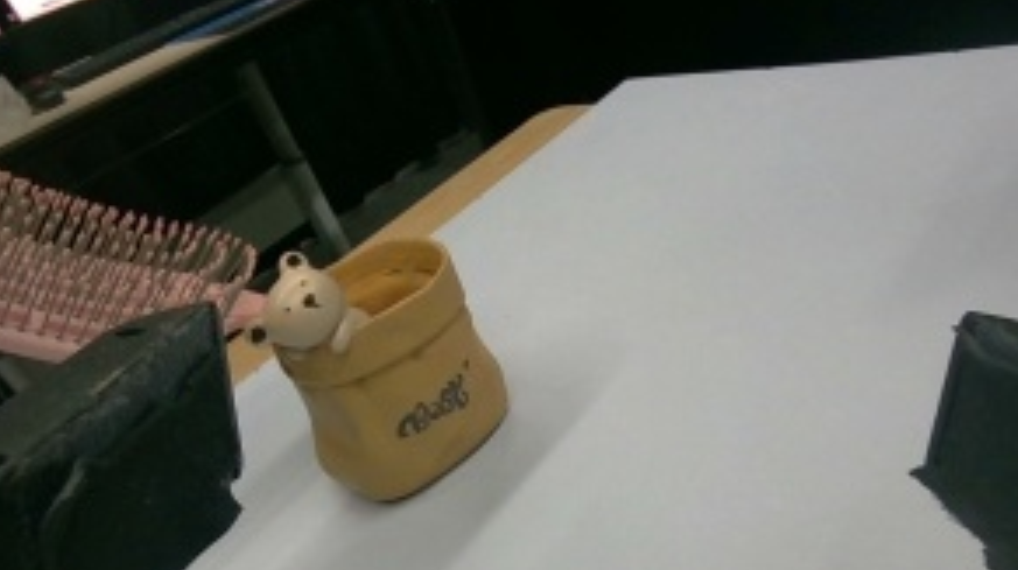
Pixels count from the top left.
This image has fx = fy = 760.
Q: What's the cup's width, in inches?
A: 2.8
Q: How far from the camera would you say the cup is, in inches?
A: 11.1
